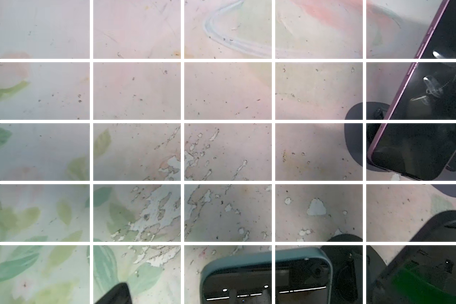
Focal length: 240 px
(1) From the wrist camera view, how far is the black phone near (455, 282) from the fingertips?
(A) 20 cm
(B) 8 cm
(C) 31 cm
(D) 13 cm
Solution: (D) 13 cm
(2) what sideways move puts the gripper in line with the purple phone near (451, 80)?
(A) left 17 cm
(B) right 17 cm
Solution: (B) right 17 cm
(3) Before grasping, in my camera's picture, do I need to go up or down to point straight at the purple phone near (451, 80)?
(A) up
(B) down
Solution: (A) up
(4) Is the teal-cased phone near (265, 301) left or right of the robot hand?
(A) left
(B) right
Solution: (B) right
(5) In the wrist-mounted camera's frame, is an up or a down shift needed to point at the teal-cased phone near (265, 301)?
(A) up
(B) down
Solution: (B) down
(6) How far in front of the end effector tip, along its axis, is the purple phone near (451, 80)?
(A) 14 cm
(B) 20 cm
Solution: (A) 14 cm
